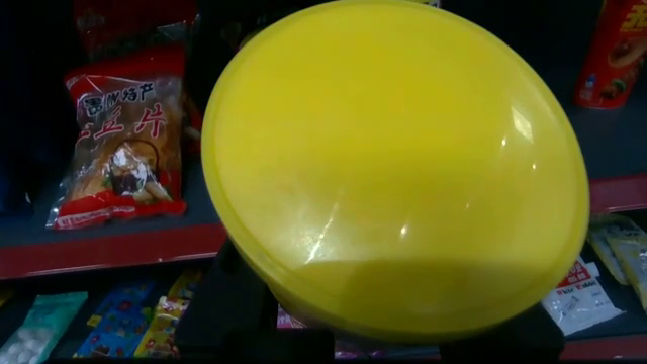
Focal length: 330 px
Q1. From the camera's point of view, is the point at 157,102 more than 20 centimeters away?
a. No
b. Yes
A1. b

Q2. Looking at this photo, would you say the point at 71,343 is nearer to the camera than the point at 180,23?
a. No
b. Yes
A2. a

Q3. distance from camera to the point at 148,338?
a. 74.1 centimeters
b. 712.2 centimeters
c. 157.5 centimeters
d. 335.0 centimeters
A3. a

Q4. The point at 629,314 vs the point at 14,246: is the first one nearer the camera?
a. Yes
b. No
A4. b

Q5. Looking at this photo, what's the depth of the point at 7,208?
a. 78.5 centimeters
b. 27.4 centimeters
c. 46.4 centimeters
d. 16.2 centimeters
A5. c

